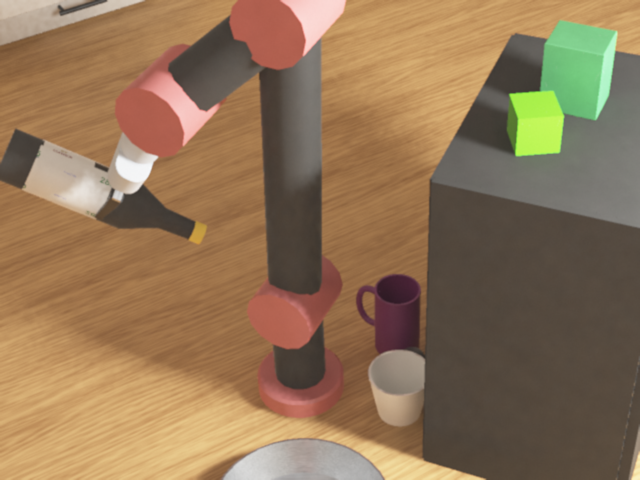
If you measured from the camera, would the mug at pixel (394, 312) or the box at pixel (579, 67) be closer? Answer: The box.
does the camera sit more than 3 meters from the surface at (354, 455) Answer: No.
Tell me how far into the scene the surface at (237, 120) sits, measured from the camera. Use m. Answer: 2.3 meters.
